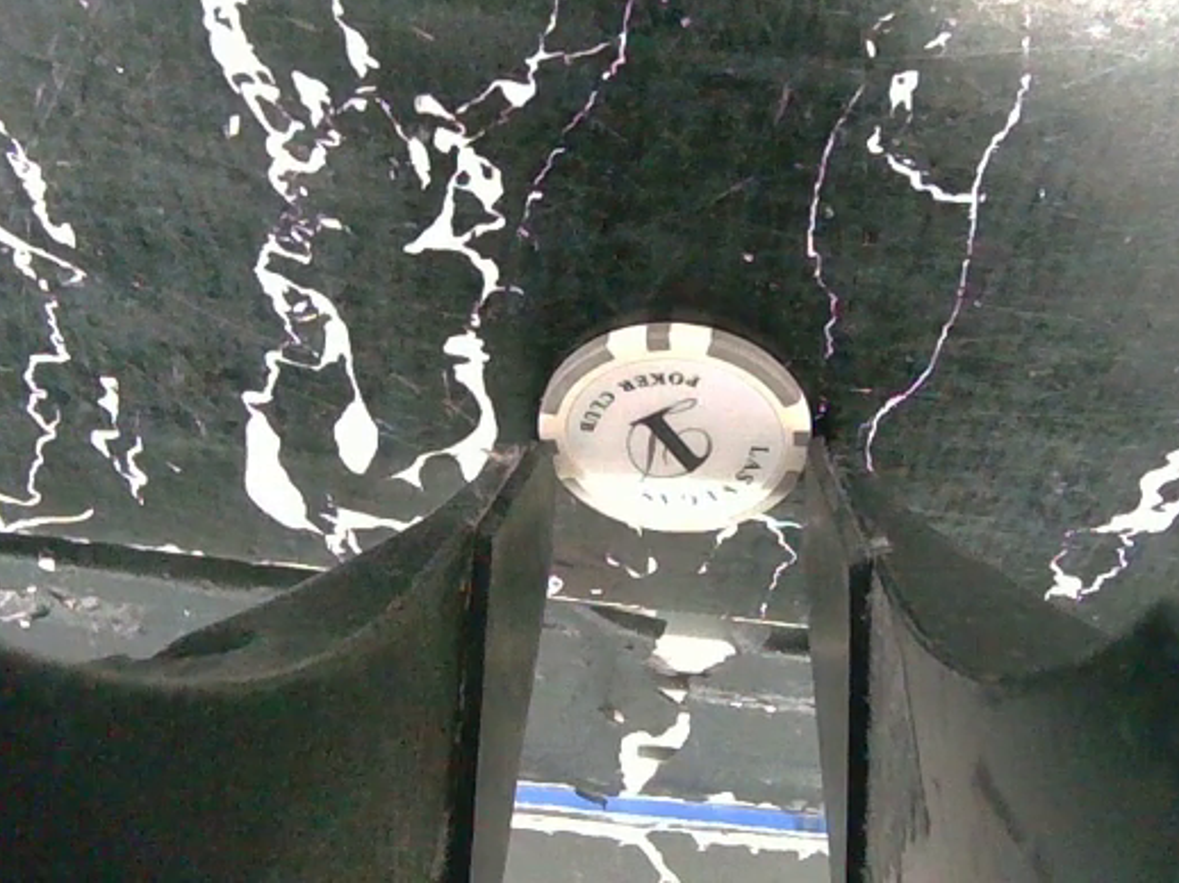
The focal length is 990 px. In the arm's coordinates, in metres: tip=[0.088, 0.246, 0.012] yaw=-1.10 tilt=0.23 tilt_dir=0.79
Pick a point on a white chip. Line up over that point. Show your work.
White chip: at (674, 422)
Going straight down, the gripper lands at: (675, 463)
Gap right in the picture ≈ 0.001 m
Gap up in the picture ≈ 0.012 m
Picture right, in the arm's axes = (cos(yaw), sin(yaw)) = (cos(-1.10), sin(-1.10)) = (0.454, -0.891)
Picture up, in the arm's axes = (-sin(yaw), cos(yaw)) = (0.891, 0.454)
Move = gap right * picture right + gap up * picture up = 0.001 * (0.454, -0.891) + 0.012 * (0.891, 0.454) = (0.011, 0.005) m
New position = tip + move = (0.088, 0.246) + (0.011, 0.005) = (0.099, 0.251) m
Distance to move = sqrt(0.011^2 + 0.005^2) = 0.012 m
Lined up already (within 0.02 m)? 0.012 < 0.02, so yes
